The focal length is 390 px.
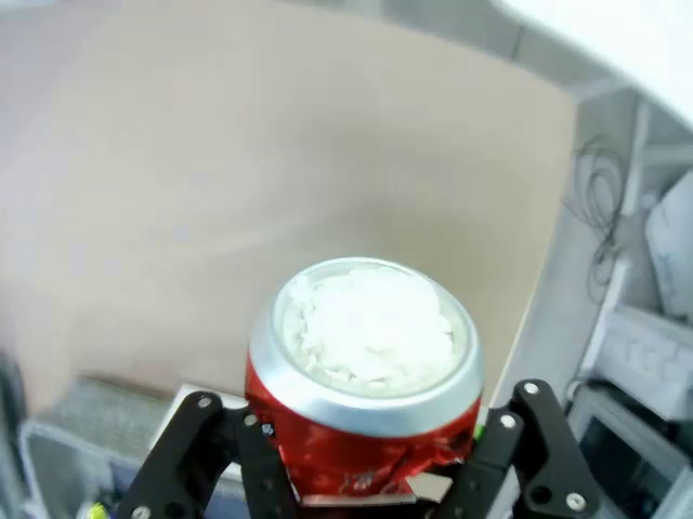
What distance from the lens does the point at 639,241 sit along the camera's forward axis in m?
1.172

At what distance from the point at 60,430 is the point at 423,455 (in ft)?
0.853

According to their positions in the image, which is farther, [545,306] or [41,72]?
[545,306]

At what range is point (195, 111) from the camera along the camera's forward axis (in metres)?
0.253

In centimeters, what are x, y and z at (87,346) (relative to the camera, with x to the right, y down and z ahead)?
(-22.5, 6.8, 28.5)

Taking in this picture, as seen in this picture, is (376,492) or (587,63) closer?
(376,492)

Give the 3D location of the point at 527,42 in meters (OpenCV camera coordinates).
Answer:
(0.160, -0.200, 0.284)

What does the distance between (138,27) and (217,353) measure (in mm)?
267

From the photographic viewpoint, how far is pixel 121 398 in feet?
0.884

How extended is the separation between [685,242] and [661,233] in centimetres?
16.6

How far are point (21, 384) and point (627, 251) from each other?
162.6cm

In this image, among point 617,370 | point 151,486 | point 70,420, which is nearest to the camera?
point 151,486

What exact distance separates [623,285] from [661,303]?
25.9 cm

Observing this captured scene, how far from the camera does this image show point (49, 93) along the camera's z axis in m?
0.241

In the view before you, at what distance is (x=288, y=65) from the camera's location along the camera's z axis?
0.818 ft

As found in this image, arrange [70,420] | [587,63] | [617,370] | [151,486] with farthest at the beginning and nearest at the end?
[617,370]
[587,63]
[70,420]
[151,486]

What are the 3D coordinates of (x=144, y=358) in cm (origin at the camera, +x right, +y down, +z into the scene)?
(-16.6, 7.4, 28.8)

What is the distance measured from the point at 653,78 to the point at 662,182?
4.175ft

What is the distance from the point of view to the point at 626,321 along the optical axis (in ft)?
3.623

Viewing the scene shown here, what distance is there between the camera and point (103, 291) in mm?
276

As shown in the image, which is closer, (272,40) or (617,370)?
(272,40)

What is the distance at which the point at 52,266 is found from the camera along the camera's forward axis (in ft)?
0.888

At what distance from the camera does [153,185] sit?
0.263m
